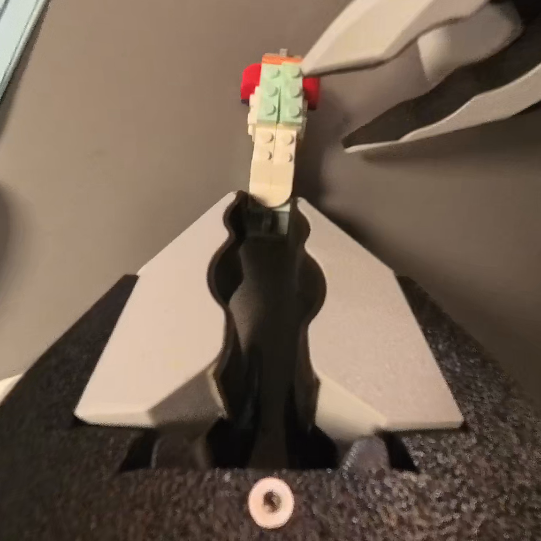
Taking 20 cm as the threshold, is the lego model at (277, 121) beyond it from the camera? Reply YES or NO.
NO
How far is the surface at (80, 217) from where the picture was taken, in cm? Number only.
13.0
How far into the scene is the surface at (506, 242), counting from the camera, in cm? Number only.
20.1
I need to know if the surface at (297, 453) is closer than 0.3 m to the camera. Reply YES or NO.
YES
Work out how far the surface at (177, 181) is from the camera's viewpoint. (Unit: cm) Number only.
14.4
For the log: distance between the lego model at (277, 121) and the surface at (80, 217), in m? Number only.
0.079
